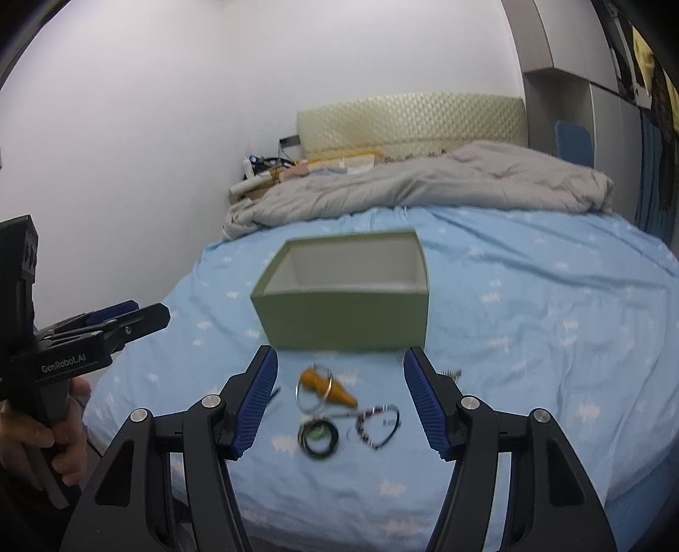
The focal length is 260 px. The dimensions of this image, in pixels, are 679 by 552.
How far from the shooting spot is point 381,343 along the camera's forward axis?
1.171ft

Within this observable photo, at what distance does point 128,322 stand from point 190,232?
1.39 meters

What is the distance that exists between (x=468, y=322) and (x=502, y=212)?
52.1 cm

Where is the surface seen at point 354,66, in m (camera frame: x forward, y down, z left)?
(1.437, -1.609, -0.129)

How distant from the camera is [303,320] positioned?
14.13 inches

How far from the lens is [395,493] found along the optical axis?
0.634 ft

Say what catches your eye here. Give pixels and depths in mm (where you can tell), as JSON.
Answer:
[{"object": "green open box", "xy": [346, 316], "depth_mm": 341}, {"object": "beaded bracelet", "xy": [378, 425]}, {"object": "dark coiled bracelet", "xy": [318, 437]}, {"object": "silver ring", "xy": [324, 388]}]

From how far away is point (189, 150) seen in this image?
121.2cm

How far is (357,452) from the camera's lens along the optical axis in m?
0.24

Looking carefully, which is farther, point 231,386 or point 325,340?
point 325,340

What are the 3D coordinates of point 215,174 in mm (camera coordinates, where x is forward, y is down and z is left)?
(1474, -716, 792)

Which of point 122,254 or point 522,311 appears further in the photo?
point 122,254

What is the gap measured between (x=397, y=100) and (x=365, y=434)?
1.94m

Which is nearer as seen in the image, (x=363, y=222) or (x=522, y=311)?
(x=522, y=311)

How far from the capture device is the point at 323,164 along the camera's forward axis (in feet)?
5.10

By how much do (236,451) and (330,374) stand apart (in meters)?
0.26

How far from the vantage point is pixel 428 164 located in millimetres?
1144

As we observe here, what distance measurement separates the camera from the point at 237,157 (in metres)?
1.69
